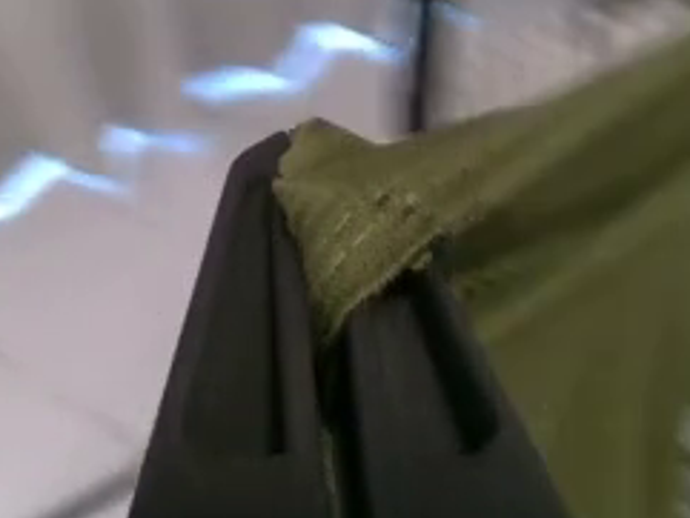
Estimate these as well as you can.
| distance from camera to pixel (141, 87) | 60 in. |
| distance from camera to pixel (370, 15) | 69 in. |
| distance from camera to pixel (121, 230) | 58 in. |
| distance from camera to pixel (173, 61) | 59 in. |
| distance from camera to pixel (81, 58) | 55 in. |
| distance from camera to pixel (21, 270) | 56 in. |
